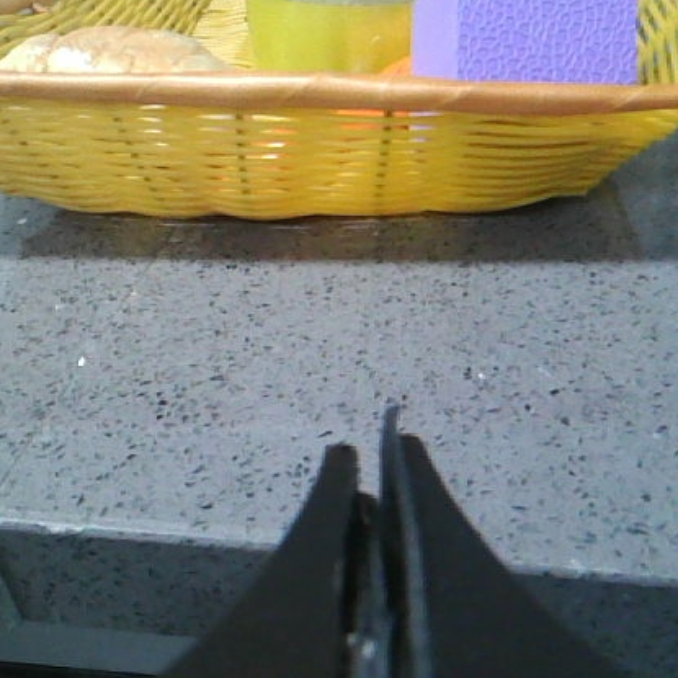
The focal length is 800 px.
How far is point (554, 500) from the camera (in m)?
0.185
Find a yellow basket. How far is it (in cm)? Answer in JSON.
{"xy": [244, 142], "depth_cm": 25.6}
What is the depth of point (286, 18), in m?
0.346
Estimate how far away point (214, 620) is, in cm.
19.1
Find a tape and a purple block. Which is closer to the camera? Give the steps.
Tape: pixel (327, 12), depth ~ 33.5 cm
Purple block: pixel (517, 4), depth ~ 25.1 cm
Comparison: 25.1 < 33.5
Closer to the camera: purple block
